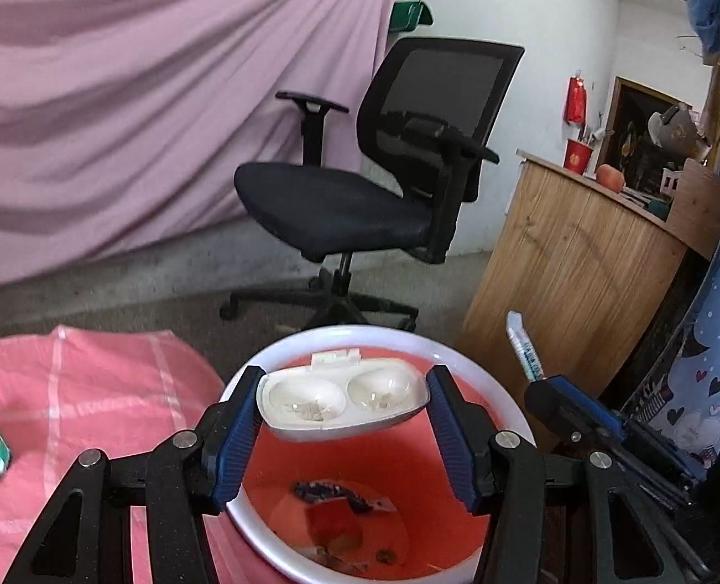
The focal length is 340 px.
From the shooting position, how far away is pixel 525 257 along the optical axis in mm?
656

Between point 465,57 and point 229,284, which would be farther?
point 229,284

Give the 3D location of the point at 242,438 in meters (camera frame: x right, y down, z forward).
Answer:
(-0.032, 0.041, 0.084)

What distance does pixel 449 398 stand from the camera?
0.098 m

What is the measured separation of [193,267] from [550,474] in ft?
3.810

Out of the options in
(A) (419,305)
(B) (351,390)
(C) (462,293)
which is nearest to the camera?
(B) (351,390)

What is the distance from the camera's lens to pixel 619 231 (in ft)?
1.601

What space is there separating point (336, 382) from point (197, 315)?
104.0 centimetres

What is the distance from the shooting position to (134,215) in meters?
0.751

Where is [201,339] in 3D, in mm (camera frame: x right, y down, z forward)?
(-473, 144, 930)

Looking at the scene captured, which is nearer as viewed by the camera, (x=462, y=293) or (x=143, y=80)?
(x=143, y=80)

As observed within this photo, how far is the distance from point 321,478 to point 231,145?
850 mm

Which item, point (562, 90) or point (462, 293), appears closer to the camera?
point (462, 293)

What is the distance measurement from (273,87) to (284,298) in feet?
2.066

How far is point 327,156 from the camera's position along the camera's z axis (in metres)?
1.001

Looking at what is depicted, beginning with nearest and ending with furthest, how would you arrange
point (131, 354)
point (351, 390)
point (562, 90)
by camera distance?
point (351, 390), point (131, 354), point (562, 90)

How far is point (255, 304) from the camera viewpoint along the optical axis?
1124 mm

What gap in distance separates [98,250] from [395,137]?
2.929 feet

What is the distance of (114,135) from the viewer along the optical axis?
0.626 metres

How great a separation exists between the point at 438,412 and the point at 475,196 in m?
0.702

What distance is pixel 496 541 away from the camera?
47 mm

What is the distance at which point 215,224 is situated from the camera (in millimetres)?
1016

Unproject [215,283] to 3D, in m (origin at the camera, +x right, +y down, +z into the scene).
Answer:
(-0.511, -0.031, 1.127)
